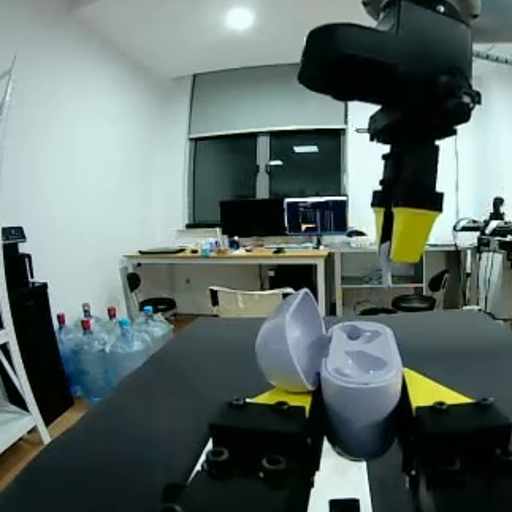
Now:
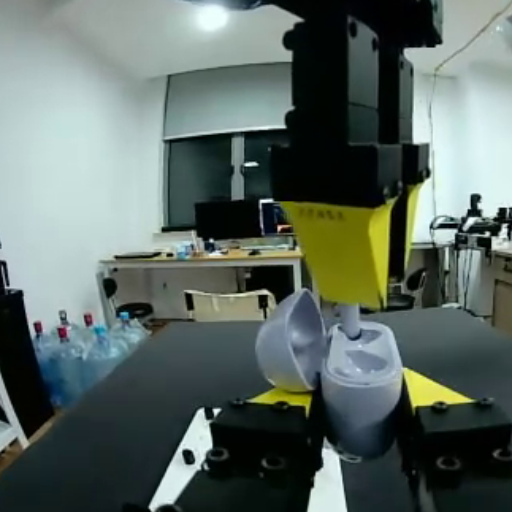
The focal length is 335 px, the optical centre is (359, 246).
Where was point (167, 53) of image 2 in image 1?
[192, 52]
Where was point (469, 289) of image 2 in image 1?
[491, 292]
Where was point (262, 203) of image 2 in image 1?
[287, 202]
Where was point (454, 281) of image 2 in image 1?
[475, 283]
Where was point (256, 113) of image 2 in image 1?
[281, 113]
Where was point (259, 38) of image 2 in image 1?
[285, 38]
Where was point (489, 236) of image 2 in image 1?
[510, 240]
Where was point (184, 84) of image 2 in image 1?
[209, 84]
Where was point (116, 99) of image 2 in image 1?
[141, 97]
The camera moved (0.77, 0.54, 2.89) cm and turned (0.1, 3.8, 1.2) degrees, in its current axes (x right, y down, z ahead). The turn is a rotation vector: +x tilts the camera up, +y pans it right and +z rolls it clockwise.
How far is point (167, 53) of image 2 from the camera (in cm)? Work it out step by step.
In image 1: (192, 52)
Lens distortion: too large to triangulate
Depth ≈ 211.5 cm
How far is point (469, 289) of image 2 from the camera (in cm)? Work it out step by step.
In image 1: (491, 292)
Lens distortion: too large to triangulate
Depth ≈ 232.1 cm
